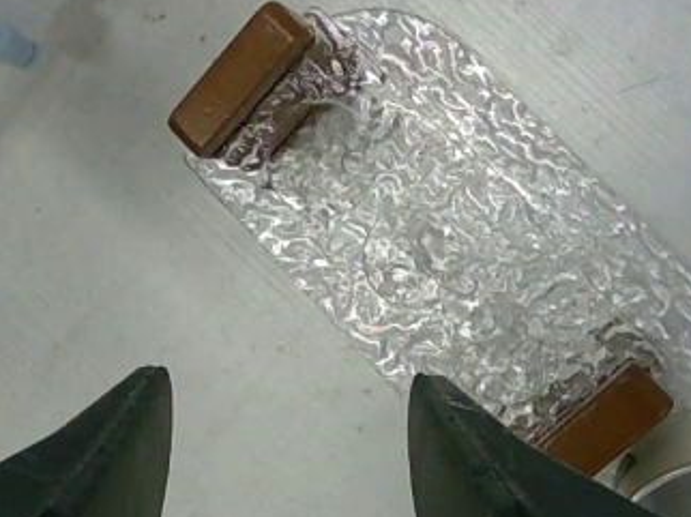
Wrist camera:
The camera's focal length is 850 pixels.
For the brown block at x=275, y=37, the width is 2.1 cm.
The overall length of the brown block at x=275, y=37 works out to 5.9 cm.
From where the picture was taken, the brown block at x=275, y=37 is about 29.0 cm away.
